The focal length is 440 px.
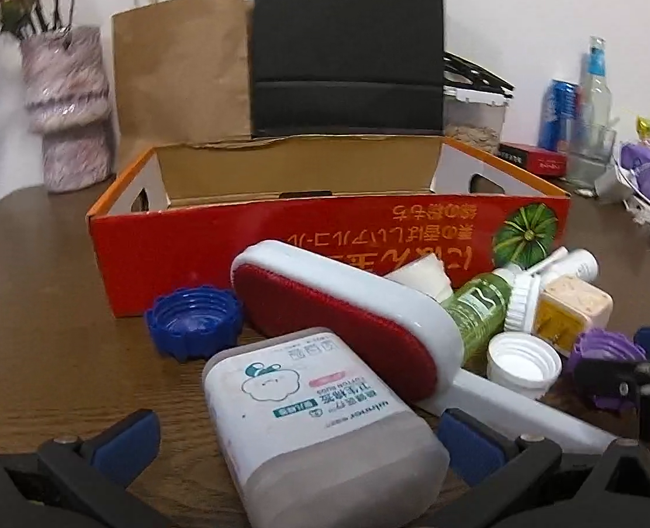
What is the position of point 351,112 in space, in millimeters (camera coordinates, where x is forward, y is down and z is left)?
(557, -202, -37)

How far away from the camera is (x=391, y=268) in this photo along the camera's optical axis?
279 millimetres

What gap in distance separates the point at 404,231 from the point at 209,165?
26.0cm

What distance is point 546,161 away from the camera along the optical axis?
62.3 centimetres

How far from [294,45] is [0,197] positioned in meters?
0.583

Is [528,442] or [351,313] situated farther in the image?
[351,313]

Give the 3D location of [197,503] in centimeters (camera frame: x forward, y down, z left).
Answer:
(14.5, 9.2, 4.9)

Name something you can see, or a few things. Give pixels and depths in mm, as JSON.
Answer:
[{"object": "white tub", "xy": [320, 418], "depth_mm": 129}]

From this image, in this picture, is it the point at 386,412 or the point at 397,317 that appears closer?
the point at 386,412

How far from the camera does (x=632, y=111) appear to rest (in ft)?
2.268

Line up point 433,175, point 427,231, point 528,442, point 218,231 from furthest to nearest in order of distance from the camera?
point 433,175 > point 427,231 > point 218,231 > point 528,442

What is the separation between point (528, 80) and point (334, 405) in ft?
2.420

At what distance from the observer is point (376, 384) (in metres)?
0.145

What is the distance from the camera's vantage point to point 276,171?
464 mm

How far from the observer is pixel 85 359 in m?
0.220

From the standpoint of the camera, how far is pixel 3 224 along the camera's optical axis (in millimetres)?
443

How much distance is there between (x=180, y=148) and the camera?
433 mm

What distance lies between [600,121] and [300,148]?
57.6 centimetres
